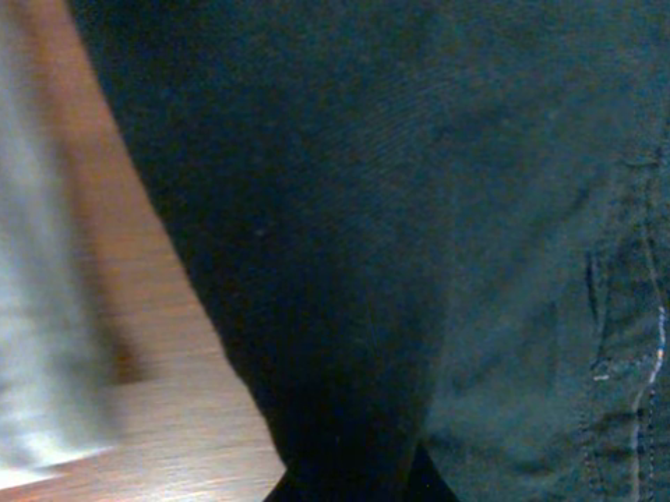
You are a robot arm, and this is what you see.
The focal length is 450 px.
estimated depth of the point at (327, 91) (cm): 18
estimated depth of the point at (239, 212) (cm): 19
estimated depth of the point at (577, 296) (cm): 22
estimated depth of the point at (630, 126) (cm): 20
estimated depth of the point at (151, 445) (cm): 21
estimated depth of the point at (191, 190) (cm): 19
